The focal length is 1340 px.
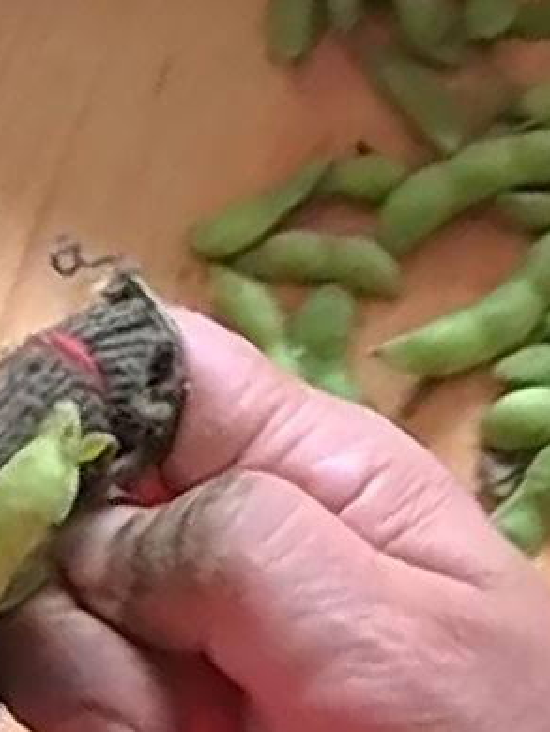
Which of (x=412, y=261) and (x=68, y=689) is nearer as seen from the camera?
(x=68, y=689)

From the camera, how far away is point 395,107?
32.7 centimetres

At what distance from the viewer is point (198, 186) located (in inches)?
12.65

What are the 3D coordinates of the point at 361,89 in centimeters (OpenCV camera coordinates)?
(2.1, -6.7, 32.8)

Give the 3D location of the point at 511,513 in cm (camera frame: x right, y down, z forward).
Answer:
(5.2, 3.2, 29.0)

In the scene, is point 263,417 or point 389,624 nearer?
point 389,624

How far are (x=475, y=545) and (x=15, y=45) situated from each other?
20.1 centimetres

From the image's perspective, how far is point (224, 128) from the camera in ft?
1.068

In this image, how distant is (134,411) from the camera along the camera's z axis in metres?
0.191

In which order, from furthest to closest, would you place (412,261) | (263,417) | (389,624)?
(412,261) > (263,417) > (389,624)

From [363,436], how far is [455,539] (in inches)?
0.81

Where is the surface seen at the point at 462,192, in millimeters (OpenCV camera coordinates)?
(43, -39, 307)

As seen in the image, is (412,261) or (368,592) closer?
(368,592)

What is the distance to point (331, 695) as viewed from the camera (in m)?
0.170

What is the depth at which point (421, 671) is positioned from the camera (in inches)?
6.76

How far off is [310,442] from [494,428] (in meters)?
0.113

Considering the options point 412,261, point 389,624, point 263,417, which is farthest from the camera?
point 412,261

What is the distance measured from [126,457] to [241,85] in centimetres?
15.8

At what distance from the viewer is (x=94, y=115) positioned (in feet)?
1.078

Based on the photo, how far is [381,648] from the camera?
0.171m

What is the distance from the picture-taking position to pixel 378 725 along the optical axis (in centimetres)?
17.0

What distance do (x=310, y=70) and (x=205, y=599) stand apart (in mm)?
187

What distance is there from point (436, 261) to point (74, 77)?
100 mm
